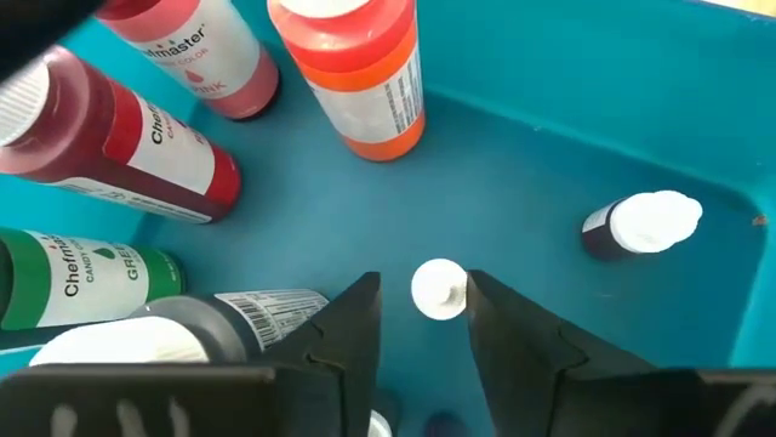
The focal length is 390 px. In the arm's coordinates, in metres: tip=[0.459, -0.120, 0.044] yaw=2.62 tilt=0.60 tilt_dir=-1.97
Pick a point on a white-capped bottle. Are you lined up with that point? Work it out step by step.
White-capped bottle: pixel (438, 291)
Going straight down, the gripper lands at: (427, 292)
Gap right in the image ≈ 0.003 m
Gap up in the image ≈ 0.001 m
Image right, in the arm's axes = (cos(yaw), sin(yaw)) = (cos(2.62), sin(2.62)) = (-0.867, 0.498)
Image up, in the arm's axes = (-sin(yaw), cos(yaw)) = (-0.498, -0.867)
Move = gap right * image right + gap up * image up = 0.003 * (-0.867, 0.498) + 0.001 * (-0.498, -0.867) = (-0.003, 0.001) m
New position = tip + move = (0.459, -0.120) + (-0.003, 0.001) = (0.456, -0.119) m
Length of the move = sqrt((-0.003)^2 + 0.001^2) = 0.003 m
Lined up (within 0.02 m)? 0.003 < 0.02, so yes
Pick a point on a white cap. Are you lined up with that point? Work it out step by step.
White cap: pixel (637, 227)
Going straight down, the gripper lands at: (427, 292)
Gap right in the image ≈ 0.063 m
Gap up in the image ≈ 0.019 m
Image right, in the arm's axes = (cos(yaw), sin(yaw)) = (cos(2.62), sin(2.62)) = (-0.867, 0.498)
Image up, in the arm's axes = (-sin(yaw), cos(yaw)) = (-0.498, -0.867)
Move = gap right * image right + gap up * image up = 0.063 * (-0.867, 0.498) + 0.019 * (-0.498, -0.867) = (-0.064, 0.015) m
New position = tip + move = (0.459, -0.120) + (-0.064, 0.015) = (0.395, -0.105) m
Length of the move = sqrt((-0.064)^2 + 0.015^2) = 0.066 m
Lined up (within 0.02 m)? 0.066 >= 0.02, so no
